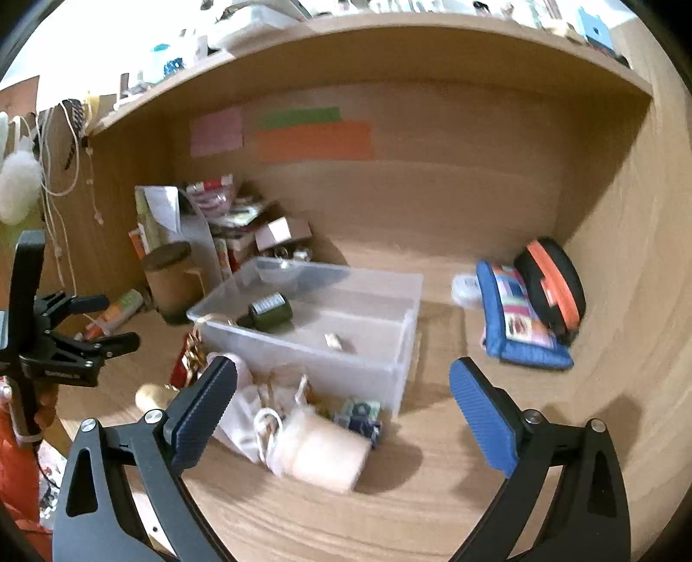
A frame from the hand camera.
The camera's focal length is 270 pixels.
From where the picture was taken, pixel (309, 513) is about 16 cm away.
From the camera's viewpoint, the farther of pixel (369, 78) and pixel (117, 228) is pixel (117, 228).
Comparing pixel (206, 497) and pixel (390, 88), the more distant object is pixel (390, 88).
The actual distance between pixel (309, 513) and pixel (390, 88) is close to 51 cm.
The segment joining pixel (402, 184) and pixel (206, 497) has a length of 47 cm.
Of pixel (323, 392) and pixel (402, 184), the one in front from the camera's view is pixel (323, 392).
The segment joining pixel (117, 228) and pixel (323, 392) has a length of 49 cm.
